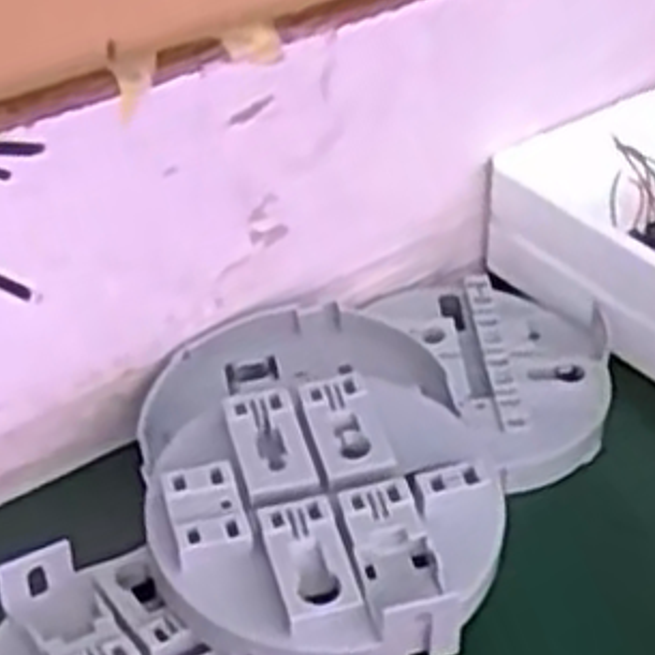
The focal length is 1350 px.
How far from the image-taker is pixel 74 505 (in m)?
0.47

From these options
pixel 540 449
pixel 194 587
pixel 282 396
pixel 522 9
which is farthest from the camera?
pixel 522 9

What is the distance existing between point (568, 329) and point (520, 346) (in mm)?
21

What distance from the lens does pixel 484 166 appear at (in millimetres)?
535

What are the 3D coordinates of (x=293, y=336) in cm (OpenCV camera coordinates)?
(-1.2, 0.3, 48.0)

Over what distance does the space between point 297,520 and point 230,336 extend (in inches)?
4.45

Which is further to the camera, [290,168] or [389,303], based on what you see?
[389,303]

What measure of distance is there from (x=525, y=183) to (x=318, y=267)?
0.329ft

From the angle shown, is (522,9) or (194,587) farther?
(522,9)

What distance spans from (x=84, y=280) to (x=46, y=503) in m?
0.08

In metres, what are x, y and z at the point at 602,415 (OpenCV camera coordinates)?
(0.098, 0.031, 0.481)

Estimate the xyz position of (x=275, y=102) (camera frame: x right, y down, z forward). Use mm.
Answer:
(-16, -72, 442)

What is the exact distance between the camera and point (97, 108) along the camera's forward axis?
399 mm

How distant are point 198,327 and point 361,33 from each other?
0.373 ft

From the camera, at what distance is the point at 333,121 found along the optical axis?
466 mm

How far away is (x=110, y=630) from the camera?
14.89 inches

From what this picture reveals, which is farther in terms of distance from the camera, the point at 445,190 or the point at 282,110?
the point at 445,190

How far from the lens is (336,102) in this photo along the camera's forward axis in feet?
1.52

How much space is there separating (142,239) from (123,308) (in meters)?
0.02

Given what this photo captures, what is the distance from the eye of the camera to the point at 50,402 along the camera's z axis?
442 millimetres

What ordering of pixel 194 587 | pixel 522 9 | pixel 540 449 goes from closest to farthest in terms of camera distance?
pixel 194 587 < pixel 540 449 < pixel 522 9

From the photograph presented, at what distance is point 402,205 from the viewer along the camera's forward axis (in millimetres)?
515

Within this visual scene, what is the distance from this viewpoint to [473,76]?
50.6cm
